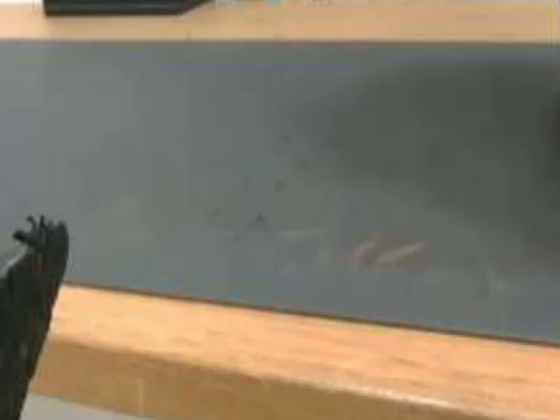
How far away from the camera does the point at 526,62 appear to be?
0.508 meters

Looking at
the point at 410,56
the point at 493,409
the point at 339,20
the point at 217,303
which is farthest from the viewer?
the point at 339,20

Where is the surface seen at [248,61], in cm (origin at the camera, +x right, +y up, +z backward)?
(-2.8, 9.9, -55.5)

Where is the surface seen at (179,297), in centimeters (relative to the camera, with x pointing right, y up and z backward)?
(-4.1, -2.7, -25.2)

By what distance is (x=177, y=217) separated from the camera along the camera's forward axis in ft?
1.012

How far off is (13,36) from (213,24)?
0.788 feet

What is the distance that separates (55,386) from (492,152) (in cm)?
24.7

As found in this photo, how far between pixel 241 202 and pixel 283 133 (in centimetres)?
9.1

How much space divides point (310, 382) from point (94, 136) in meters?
0.258

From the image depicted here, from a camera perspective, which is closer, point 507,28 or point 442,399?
point 442,399

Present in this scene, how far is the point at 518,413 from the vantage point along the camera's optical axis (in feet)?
0.633

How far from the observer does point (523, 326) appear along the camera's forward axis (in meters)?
0.222

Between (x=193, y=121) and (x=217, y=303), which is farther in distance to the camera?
(x=193, y=121)

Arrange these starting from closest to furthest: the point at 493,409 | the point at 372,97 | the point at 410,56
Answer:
the point at 493,409 → the point at 372,97 → the point at 410,56

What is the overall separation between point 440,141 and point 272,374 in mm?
198

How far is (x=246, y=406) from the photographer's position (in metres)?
0.223

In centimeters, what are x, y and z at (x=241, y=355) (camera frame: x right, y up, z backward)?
(-1.4, -4.0, -22.3)

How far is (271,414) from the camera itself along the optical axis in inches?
8.68

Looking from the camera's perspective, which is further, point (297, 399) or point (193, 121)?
point (193, 121)

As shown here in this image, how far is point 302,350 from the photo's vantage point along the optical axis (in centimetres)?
22.2

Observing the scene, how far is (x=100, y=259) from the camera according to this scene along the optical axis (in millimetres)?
280

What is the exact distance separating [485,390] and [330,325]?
5.9 centimetres

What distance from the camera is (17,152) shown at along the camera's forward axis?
0.397 m
